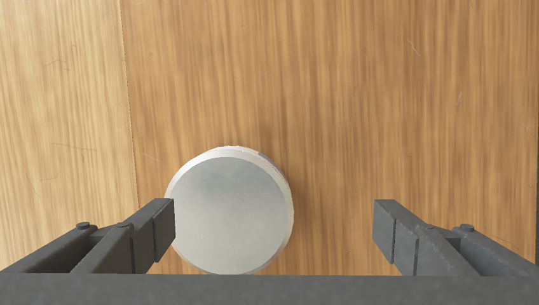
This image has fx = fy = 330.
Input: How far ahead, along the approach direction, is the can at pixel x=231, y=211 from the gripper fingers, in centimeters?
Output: 3.8 cm.
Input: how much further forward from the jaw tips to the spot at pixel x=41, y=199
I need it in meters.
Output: 0.074 m.
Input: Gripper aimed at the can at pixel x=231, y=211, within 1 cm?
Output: No.
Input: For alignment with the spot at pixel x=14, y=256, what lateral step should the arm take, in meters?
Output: Left by 0.197 m.
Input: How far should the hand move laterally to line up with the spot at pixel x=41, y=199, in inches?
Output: Left by 6.8 in.
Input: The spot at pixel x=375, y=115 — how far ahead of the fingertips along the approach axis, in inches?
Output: 3.0 in.
